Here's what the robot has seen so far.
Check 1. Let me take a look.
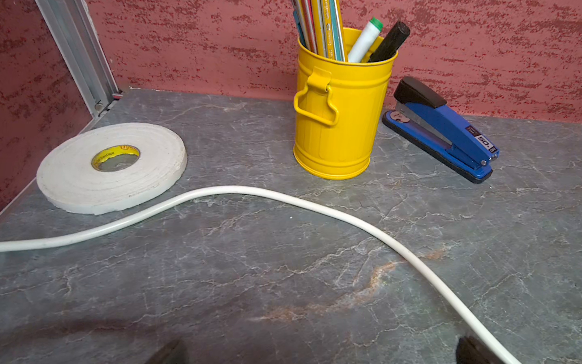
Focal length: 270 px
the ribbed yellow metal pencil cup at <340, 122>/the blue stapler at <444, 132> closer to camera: The ribbed yellow metal pencil cup
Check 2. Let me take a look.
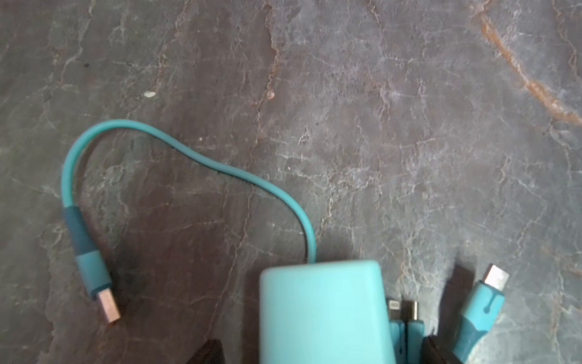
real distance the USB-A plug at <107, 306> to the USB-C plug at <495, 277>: 6 inches
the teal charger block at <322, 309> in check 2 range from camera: 3 inches
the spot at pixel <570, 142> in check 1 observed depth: 14 inches
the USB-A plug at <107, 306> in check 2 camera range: 5 inches
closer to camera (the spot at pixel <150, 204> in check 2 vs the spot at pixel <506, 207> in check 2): The spot at pixel <506, 207> in check 2
